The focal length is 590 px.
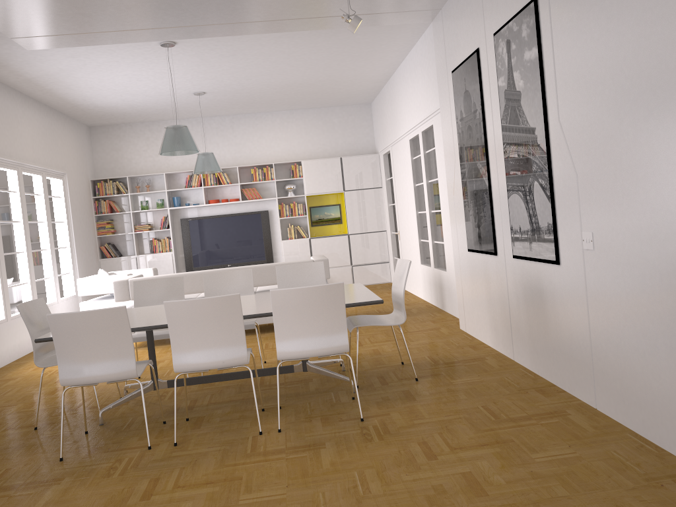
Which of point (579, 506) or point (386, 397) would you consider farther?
point (386, 397)

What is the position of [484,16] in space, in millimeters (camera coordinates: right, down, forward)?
(1197, -1835, 4771)

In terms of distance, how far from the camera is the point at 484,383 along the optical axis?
14.3 ft

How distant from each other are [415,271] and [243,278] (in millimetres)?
4004

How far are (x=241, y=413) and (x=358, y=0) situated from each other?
3787 millimetres

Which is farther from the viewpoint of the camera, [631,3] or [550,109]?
[550,109]

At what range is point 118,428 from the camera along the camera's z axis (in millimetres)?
4162

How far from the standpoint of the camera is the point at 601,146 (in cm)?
327

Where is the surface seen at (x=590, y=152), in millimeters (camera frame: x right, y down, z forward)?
(1462, -516, 3389)

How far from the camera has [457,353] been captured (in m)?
5.33

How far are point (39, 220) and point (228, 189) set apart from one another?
362 centimetres

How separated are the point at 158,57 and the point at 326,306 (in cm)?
481

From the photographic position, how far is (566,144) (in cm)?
366

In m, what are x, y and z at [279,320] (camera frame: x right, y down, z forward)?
(-0.38, 0.51, 3.76)

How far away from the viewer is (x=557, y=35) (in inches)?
143

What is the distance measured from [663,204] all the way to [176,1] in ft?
13.6

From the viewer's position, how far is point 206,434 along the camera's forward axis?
386 cm

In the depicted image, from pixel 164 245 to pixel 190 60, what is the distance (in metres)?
4.43

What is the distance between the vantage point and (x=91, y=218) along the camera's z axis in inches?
415

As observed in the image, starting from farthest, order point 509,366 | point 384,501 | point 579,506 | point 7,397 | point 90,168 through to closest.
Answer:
point 90,168
point 7,397
point 509,366
point 384,501
point 579,506

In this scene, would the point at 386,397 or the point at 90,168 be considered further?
the point at 90,168

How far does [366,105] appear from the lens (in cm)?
1147

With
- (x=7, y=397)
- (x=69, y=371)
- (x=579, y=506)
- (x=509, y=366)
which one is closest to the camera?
(x=579, y=506)
